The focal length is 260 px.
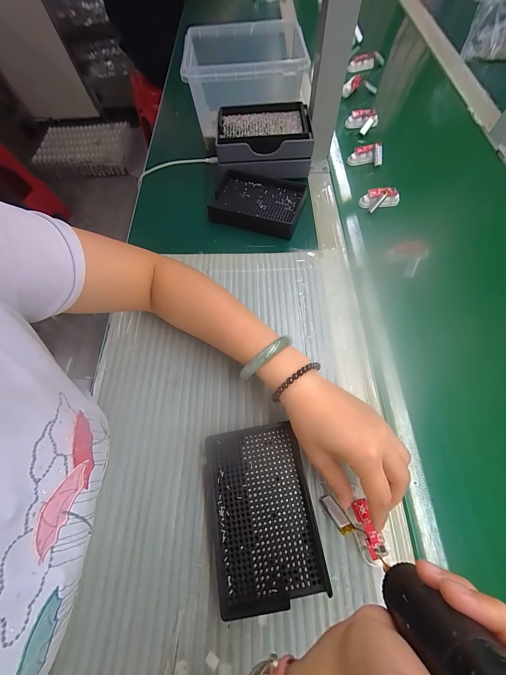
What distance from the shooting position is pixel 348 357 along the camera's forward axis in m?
0.312

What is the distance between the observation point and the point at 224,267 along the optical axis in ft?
1.242

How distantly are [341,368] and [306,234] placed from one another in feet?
0.721

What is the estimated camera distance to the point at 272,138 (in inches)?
15.50

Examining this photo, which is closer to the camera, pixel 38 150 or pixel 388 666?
pixel 388 666

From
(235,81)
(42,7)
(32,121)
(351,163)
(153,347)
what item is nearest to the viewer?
(153,347)

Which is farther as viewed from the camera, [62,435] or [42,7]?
[42,7]

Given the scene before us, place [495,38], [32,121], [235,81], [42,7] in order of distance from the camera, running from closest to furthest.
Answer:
[235,81]
[495,38]
[42,7]
[32,121]

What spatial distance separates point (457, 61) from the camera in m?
0.586

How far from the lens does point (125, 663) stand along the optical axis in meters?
0.218

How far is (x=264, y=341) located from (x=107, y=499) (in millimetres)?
230

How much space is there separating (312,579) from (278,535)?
0.133ft

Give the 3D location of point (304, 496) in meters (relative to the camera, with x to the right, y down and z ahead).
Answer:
(0.049, 0.151, 0.244)

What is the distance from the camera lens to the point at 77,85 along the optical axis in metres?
1.692

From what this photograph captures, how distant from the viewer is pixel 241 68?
0.386 metres

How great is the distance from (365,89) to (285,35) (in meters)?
0.214

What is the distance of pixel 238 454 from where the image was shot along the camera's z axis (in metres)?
0.260

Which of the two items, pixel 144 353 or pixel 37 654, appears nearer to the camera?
pixel 37 654

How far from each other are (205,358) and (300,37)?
59.7 centimetres

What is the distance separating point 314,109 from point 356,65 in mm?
378

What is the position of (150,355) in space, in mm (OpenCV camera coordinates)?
(-131, 23, 328)

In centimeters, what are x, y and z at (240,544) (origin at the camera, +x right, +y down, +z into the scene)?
(-1.2, 18.5, 23.0)

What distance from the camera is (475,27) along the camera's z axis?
569 mm
